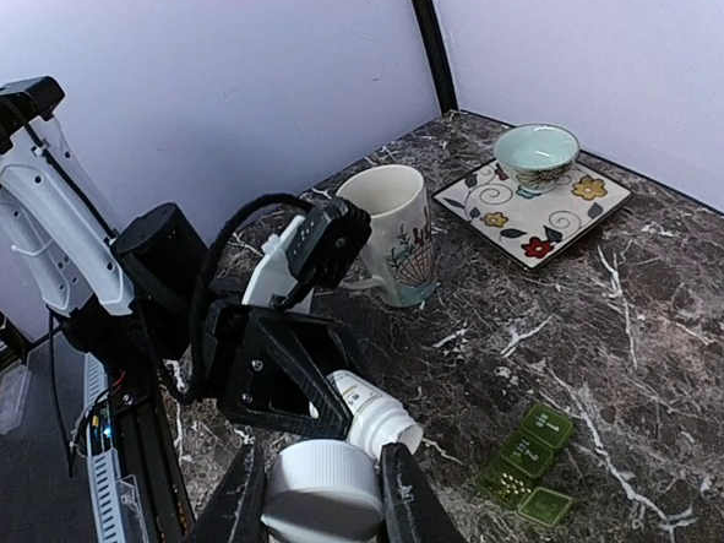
Looking at this frame, should the TCP go left to align with the white bottle at 380,419? Yes or no?

no

What distance separates the white bottle at 380,419 from the camera, in centimeters? Just the number.

18.6

What is the distance that the fingertips are from the white cap at 324,499, in centimeters? Just the number.

1.9

